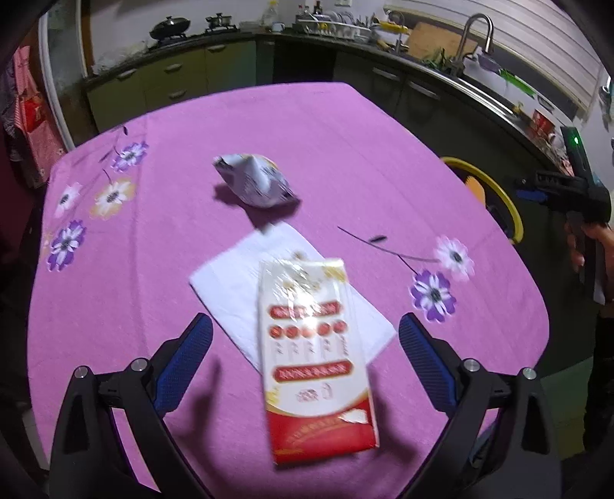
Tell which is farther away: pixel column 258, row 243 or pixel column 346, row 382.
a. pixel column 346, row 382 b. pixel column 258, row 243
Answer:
b
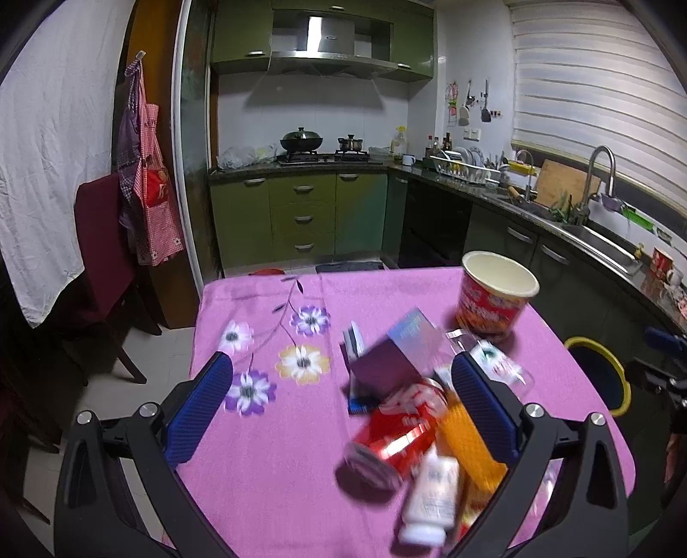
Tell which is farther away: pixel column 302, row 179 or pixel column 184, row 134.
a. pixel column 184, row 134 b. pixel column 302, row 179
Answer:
b
